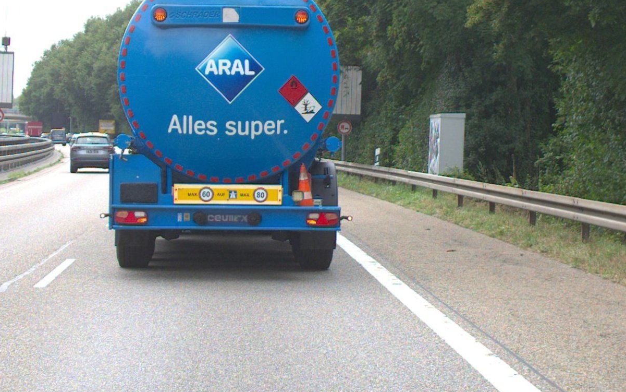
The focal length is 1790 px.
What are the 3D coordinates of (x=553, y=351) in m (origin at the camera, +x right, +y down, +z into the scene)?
(1.75, 1.12, 13.04)

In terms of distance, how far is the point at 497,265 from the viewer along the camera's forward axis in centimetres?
2183

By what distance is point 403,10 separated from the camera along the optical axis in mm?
52639

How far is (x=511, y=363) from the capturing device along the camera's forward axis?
1232 cm

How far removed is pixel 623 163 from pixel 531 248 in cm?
1117

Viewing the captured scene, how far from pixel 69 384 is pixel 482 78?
3931cm

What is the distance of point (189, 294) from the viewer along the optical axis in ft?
57.0

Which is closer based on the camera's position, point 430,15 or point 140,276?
point 140,276

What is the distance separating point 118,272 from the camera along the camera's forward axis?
19938 mm

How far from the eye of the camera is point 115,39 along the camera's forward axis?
18.4 meters

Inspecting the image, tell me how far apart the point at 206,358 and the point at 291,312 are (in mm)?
3514

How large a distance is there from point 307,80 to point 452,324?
4.27m

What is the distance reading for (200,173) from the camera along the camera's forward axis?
726 inches

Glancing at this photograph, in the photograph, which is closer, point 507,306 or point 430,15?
point 507,306

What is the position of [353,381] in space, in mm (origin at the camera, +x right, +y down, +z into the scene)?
(253, 1151, 11227)

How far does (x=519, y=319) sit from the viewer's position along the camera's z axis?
15.4 m

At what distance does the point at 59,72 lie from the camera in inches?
2941

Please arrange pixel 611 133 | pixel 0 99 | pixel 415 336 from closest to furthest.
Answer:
pixel 415 336, pixel 611 133, pixel 0 99

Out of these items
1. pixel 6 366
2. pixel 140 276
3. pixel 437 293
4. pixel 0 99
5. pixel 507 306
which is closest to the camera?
pixel 6 366

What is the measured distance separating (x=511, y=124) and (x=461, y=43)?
8.51 ft

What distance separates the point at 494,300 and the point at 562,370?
204 inches

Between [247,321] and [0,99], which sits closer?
[247,321]

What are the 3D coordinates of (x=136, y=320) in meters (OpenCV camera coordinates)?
(-1.47, 1.03, 14.85)
